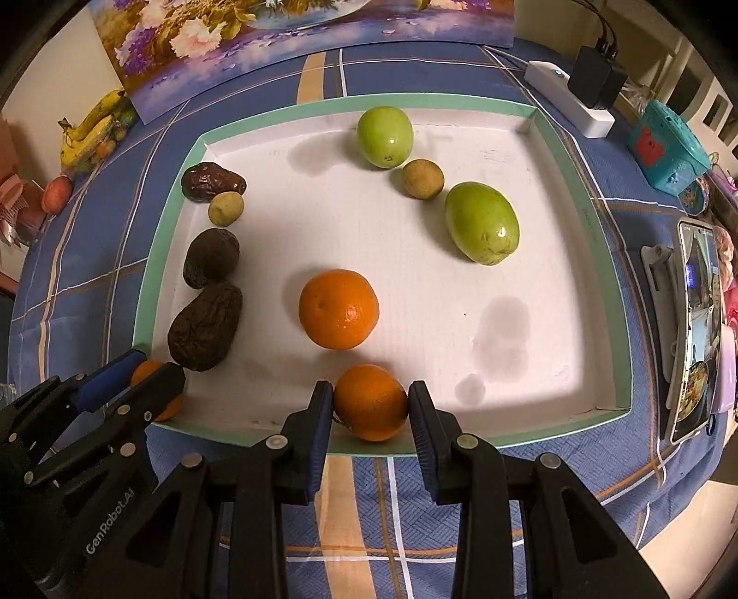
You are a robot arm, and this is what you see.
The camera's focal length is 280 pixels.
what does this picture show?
a black robot gripper is closing around an orange in a shallow box of assorted fruit on a blue tablecloth.
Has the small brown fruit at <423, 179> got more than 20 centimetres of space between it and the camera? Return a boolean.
False
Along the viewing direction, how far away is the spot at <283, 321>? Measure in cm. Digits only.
15.7
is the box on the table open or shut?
open
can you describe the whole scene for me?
a shallow white box with a green rim sits on a blue patterned tablecloth, holding oranges, green fruit and some brown, wrinkled pieces. black gripper jaws reach in from the bottom around one of the oranges. around the box there's a floral picture, some bananas, a white power strip, a teal container and a phone on a stand.
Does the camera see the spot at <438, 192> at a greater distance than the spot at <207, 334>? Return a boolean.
True
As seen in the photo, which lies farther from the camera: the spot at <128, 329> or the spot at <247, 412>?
spot at <128, 329>
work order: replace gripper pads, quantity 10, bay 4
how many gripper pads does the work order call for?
10 pads
